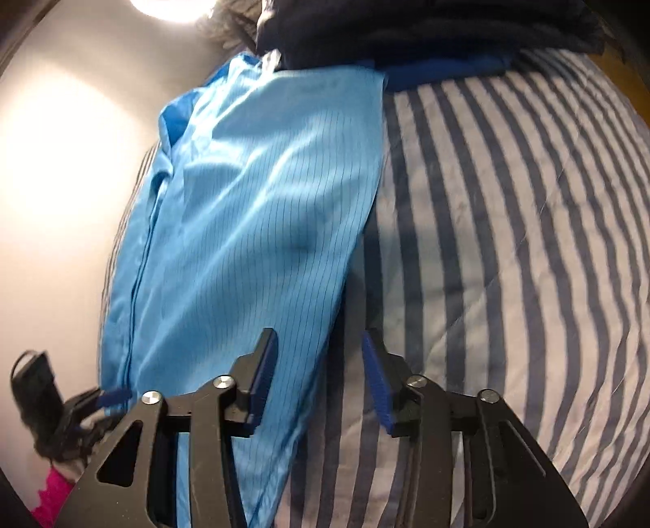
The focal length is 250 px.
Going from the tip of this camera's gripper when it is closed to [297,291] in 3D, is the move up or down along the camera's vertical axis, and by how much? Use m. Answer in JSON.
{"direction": "up", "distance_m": 0.025}

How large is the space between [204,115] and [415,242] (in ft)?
1.468

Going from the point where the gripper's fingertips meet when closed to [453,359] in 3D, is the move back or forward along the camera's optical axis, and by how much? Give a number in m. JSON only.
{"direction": "back", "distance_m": 0.026}

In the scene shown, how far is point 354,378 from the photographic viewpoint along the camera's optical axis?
0.125 metres

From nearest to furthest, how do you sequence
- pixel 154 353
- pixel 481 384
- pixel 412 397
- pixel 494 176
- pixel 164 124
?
pixel 412 397 → pixel 481 384 → pixel 494 176 → pixel 154 353 → pixel 164 124

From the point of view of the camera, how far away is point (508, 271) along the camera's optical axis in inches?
3.86

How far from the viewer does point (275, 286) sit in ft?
0.486

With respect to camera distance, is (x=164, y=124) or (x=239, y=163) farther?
(x=164, y=124)

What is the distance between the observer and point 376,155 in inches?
5.89

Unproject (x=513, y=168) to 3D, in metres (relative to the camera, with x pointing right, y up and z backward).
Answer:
(0.112, 0.060, -0.107)

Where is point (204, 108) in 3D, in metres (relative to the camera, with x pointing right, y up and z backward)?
(-0.234, 0.323, -0.384)

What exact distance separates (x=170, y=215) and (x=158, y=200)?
6.8 centimetres

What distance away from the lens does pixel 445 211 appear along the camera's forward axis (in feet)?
0.411

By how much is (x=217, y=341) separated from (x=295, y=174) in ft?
0.426

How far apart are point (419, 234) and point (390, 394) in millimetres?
89

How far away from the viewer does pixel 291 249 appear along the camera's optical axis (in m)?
0.148

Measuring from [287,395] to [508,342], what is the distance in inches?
4.60

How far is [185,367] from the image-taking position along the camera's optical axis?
0.185 m

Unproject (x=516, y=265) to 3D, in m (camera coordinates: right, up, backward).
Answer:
(0.095, 0.003, -0.096)

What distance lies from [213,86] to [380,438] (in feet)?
2.099

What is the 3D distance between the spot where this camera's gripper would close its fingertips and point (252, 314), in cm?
5.1

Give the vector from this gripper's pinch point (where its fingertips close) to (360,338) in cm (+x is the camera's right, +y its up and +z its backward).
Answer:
(1.9, 0.0, -0.1)

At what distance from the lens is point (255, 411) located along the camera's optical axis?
0.233 ft

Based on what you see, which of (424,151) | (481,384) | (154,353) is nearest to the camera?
(481,384)

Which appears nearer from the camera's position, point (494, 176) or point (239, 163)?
point (494, 176)

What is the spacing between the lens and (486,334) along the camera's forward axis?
97 mm
